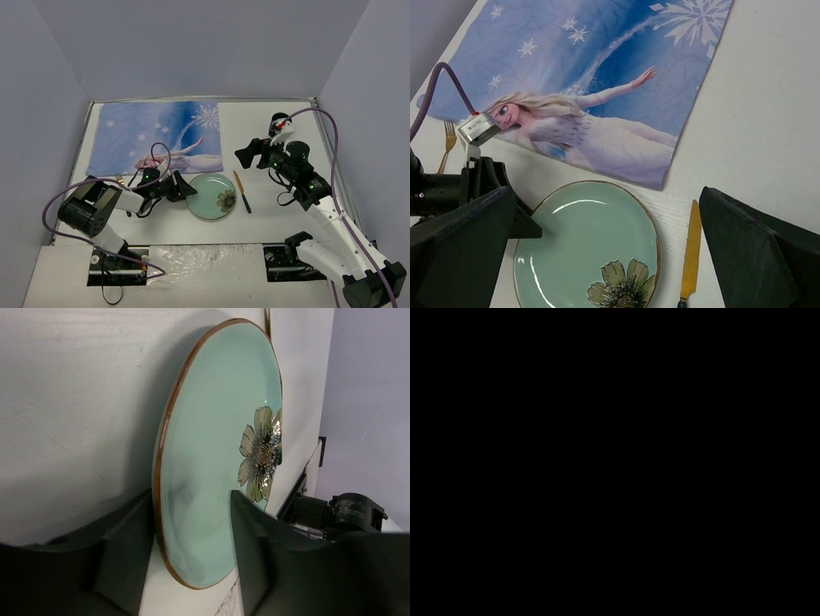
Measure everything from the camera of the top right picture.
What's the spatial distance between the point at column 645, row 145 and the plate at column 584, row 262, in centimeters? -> 17.5
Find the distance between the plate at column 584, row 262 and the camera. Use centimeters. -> 39.9
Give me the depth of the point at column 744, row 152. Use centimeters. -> 38.7
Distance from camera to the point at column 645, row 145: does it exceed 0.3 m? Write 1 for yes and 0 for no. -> 1
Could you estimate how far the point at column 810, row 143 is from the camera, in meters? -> 0.364
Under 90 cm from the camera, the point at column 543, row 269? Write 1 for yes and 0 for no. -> 1
